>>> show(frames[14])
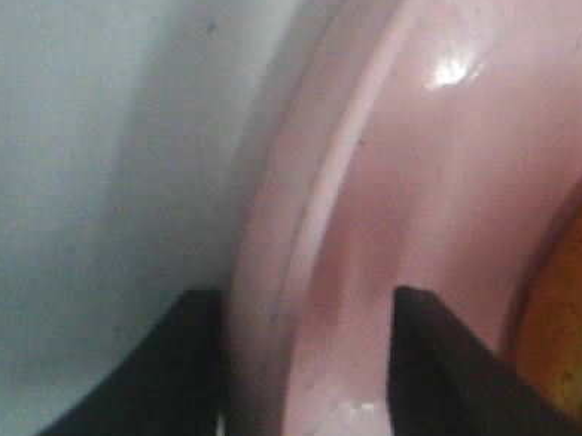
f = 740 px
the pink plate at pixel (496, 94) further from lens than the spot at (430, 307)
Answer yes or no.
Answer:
yes
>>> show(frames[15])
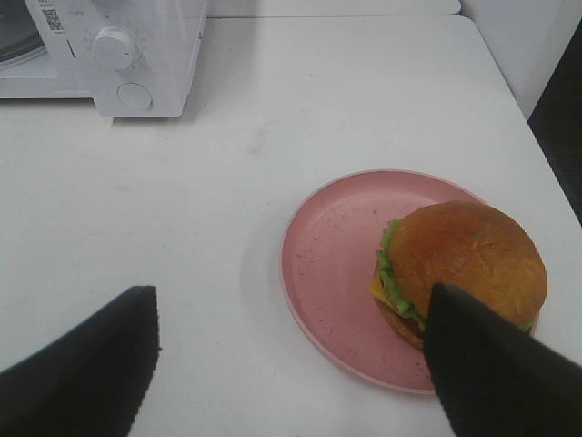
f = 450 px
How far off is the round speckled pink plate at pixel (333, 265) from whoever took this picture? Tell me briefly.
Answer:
0.398 meters, roughly.
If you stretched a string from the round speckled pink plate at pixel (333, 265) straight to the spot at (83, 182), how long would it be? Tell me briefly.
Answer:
It's about 0.275 meters.
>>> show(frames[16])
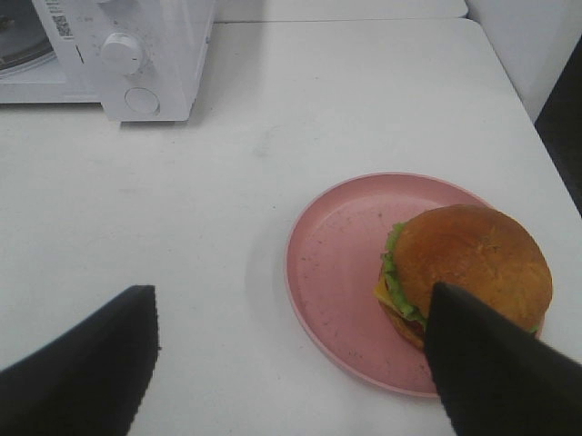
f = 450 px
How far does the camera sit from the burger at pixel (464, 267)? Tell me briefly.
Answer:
Around 0.300 meters.
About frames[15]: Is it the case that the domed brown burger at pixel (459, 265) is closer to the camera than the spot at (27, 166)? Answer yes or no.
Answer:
yes
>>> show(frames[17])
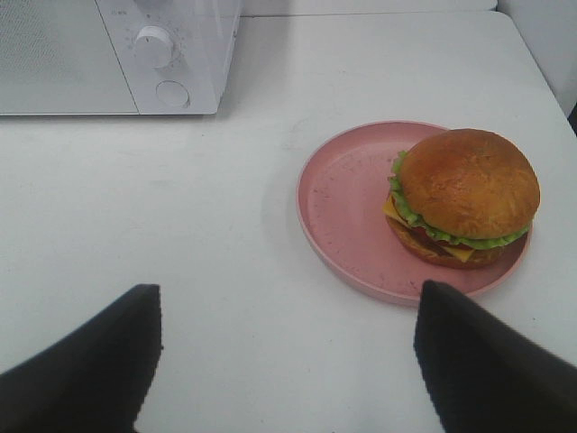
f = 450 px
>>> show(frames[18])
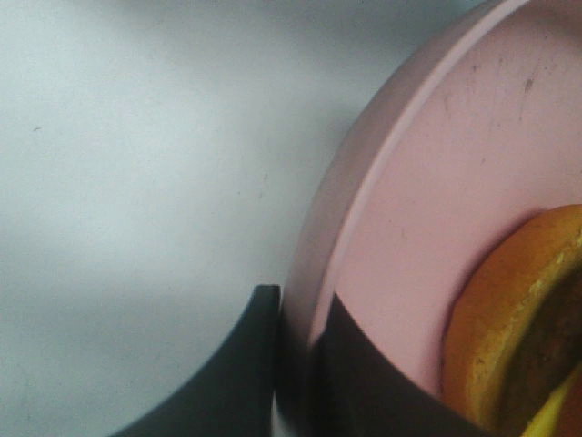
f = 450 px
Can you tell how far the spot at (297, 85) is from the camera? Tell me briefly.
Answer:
The depth is 0.241 meters.
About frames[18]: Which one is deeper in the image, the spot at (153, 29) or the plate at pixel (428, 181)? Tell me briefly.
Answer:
The spot at (153, 29) is the more distant one.
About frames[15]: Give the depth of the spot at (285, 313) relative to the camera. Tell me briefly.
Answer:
The spot at (285, 313) sits about 0.377 meters away.
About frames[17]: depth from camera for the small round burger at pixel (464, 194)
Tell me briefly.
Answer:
0.331 meters.
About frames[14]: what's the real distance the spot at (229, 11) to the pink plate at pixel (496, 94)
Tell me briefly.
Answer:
That's roughly 0.052 meters.
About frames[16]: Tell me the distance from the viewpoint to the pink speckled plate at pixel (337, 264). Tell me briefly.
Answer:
It's 0.403 meters away.
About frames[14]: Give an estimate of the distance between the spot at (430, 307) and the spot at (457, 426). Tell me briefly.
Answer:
About 0.028 meters.
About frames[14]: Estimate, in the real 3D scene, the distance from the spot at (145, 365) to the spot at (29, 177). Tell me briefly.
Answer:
Estimated: 0.031 meters.
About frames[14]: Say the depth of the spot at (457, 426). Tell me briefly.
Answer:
It's roughly 0.084 meters from the lens.
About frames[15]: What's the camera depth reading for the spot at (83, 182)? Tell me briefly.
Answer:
The spot at (83, 182) sits about 0.475 meters away.
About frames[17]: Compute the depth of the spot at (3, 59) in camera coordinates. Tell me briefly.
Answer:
Approximately 0.473 meters.
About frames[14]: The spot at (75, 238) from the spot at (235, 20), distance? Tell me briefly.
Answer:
They're about 0.041 meters apart.
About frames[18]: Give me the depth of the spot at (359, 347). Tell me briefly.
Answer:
Roughly 0.085 meters from the viewpoint.
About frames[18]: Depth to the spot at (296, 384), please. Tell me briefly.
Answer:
The depth is 0.089 meters.
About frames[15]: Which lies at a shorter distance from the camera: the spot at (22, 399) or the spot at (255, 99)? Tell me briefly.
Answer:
I'd say the spot at (22, 399).
